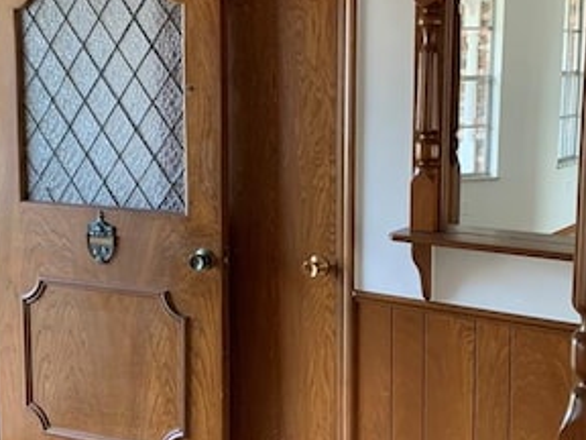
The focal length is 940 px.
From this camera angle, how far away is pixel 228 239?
2932 mm

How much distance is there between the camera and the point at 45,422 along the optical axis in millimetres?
3276

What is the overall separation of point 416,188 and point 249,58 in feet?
2.32

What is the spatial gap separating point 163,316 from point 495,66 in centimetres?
128

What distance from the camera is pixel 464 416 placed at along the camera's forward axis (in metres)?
2.63

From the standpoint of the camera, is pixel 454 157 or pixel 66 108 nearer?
pixel 454 157

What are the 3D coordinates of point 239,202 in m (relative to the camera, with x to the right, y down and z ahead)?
(-0.17, -0.06, 2.97)

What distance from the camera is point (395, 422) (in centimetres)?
276

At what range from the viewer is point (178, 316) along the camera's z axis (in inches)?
116

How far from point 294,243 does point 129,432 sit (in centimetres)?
86

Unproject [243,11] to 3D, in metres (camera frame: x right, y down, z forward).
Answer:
(-0.15, -0.64, 2.87)

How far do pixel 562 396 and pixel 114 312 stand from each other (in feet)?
4.69

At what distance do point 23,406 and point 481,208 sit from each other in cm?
177

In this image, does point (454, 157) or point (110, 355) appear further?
point (110, 355)

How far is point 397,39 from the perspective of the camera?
2588mm

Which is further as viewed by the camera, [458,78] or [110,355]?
[110,355]

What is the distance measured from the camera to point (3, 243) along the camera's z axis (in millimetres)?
3243

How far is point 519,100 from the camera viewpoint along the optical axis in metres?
2.50

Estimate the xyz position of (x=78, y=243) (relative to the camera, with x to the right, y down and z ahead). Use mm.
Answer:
(-708, 76, 3104)

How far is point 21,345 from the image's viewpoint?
129 inches

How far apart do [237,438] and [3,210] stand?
1.11m
